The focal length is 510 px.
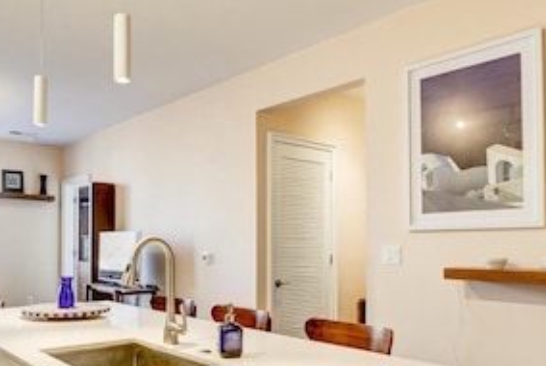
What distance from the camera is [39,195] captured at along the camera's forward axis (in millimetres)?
7117

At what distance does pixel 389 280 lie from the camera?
3.23 m

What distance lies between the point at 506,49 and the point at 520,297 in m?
1.28

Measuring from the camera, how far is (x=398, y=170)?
3272mm

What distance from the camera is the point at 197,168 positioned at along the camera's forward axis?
480 centimetres

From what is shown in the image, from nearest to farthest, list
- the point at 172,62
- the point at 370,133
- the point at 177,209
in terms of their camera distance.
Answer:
the point at 370,133 < the point at 172,62 < the point at 177,209

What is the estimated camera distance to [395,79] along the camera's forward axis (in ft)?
11.0

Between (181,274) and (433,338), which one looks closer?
(433,338)

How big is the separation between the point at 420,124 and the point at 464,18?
59 cm

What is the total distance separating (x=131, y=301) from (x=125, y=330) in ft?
11.3

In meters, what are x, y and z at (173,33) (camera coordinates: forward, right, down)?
(3.58, -0.69, -0.98)

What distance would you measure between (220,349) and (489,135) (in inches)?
78.0

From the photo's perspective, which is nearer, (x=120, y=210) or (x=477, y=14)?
(x=477, y=14)

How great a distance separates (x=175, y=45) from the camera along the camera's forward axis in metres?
3.77

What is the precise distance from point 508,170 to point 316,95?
152 cm

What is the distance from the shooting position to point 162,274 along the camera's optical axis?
5.03 metres

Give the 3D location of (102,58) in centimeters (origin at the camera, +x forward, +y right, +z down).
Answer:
(400, -133, -93)

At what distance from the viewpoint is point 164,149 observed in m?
5.25

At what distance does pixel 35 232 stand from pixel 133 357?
594 centimetres

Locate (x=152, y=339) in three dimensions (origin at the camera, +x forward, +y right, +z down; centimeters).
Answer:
(189, -47, 61)

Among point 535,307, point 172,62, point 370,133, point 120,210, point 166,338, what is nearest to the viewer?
point 166,338

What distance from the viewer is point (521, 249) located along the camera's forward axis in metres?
2.73
